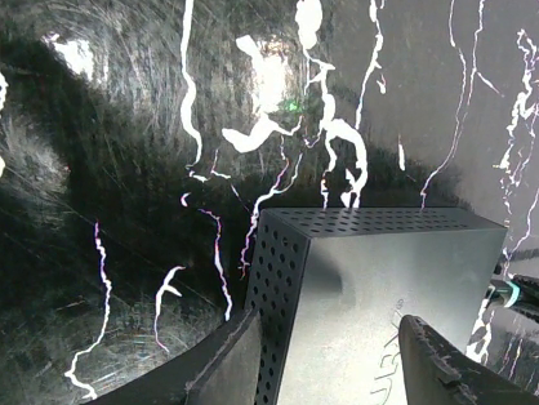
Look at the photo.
remaining end effector advance to the plug seen at (506, 293) (meters) ... 0.061
required lateral move for the plug seen at (506, 293) ... right
